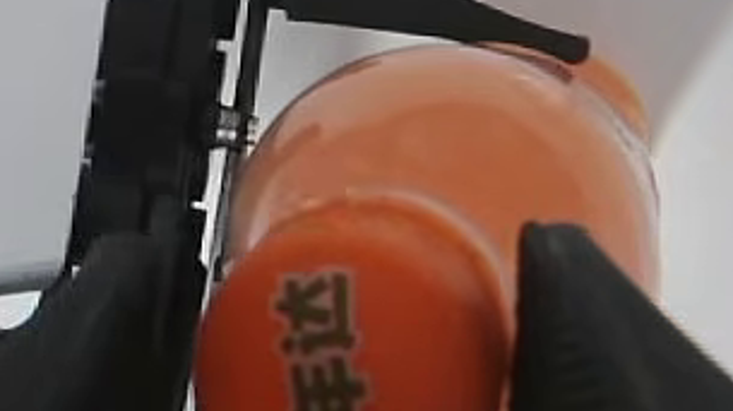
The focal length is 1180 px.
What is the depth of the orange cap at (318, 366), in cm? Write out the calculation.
Actual size ≈ 2.9 cm
Edge pixels: (195, 366), (508, 366)
Apparent size = 508 - 195 = 313 px
Depth = focal length · actual size / apparent size = 1180 · 2.9 / 313 = 10.9 cm
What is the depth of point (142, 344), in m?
0.11
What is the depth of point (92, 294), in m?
0.10
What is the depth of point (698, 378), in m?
0.09
